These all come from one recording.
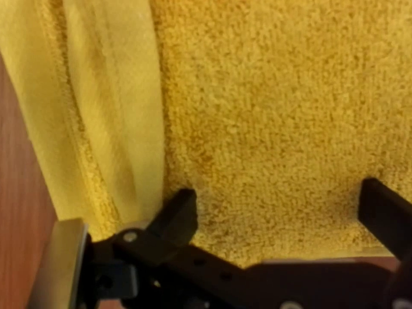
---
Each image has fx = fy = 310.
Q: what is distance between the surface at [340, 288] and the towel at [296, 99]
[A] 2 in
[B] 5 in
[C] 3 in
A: [C] 3 in
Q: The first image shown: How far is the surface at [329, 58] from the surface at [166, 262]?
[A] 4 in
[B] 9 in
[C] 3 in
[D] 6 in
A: [A] 4 in
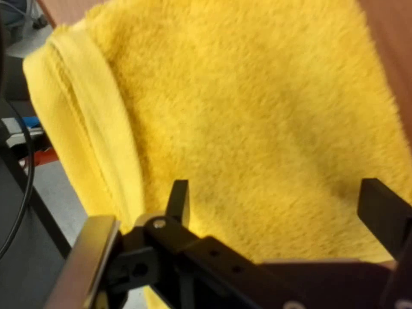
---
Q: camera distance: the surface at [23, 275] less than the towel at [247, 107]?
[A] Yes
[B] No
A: [B] No
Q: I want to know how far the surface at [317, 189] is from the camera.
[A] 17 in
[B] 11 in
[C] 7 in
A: [C] 7 in
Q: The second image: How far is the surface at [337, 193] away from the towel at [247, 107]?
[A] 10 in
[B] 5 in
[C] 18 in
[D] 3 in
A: [D] 3 in
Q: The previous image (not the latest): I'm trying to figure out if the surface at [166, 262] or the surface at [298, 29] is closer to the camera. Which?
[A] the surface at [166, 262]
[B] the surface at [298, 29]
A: [A] the surface at [166, 262]
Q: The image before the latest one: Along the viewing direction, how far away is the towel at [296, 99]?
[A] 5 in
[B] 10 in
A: [A] 5 in
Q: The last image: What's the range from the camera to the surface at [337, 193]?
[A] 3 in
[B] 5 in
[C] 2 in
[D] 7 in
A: [D] 7 in
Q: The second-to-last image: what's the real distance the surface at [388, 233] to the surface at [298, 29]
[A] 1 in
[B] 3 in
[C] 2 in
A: [B] 3 in
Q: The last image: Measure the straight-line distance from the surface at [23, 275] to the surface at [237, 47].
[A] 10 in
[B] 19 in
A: [A] 10 in
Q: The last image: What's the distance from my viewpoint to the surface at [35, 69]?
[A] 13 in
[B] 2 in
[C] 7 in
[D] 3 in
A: [C] 7 in
